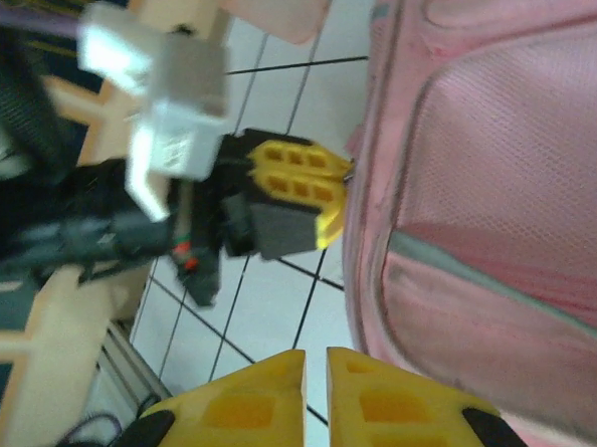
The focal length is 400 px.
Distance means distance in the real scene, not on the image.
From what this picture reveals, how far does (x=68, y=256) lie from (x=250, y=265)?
0.712ft

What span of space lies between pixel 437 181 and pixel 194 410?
0.16m

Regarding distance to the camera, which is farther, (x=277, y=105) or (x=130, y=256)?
(x=277, y=105)

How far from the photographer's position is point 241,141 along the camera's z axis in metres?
0.21

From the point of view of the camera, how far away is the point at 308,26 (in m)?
0.41

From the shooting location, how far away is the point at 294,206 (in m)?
0.20

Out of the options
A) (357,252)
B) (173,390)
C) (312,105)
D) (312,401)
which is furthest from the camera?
(173,390)

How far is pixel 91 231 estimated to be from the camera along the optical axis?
0.650 ft

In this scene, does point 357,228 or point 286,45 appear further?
point 286,45

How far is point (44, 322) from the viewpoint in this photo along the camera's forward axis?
1.882 feet

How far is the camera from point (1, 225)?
0.621 feet

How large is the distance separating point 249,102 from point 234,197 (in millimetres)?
317

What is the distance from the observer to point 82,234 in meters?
0.20

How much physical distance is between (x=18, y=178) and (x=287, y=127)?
26.9cm

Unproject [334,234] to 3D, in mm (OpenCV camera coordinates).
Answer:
(19, 6, 214)

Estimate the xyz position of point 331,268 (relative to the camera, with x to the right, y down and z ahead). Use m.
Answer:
(0.027, 0.038, 0.331)

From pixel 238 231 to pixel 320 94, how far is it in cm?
22.9

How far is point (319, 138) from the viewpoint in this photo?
37.7 centimetres

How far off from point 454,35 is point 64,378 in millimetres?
684

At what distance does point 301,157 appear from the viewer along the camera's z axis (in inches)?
8.53

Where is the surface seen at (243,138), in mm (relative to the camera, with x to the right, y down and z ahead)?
(-29, -46, 212)

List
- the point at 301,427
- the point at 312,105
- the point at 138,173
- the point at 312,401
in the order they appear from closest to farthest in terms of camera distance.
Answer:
the point at 301,427 < the point at 138,173 < the point at 312,401 < the point at 312,105

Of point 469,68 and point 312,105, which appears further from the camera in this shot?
point 312,105
